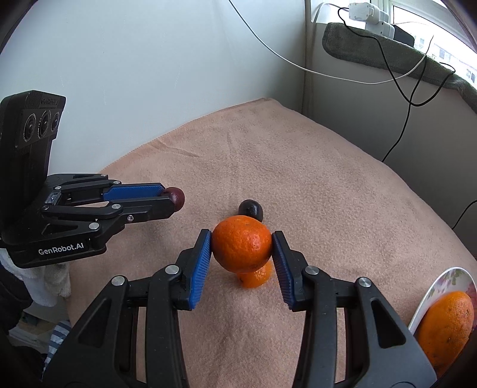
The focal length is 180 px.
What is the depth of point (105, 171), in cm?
23.8
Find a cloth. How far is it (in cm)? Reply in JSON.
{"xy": [298, 167], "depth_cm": 21.4}
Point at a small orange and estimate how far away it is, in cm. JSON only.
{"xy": [255, 277], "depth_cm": 12.5}
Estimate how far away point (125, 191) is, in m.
0.140
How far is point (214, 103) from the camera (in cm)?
30.2
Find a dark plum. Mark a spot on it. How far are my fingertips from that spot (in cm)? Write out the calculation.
Where the fingertips would meet: pixel (240, 239), depth ≈ 12.9 cm
Dark plum: pixel (251, 209), depth ≈ 16.1 cm
Forward = object depth - fingertip depth = 16.1 - 12.9 = 3.2 cm
Right of the fingertips ≈ 1.0 cm
Down from the fingertips ≈ -1.8 cm
Total distance = √(forward² + right² + down²) = √(3.2² + 1.0² + (-1.8)²) = 3.8 cm
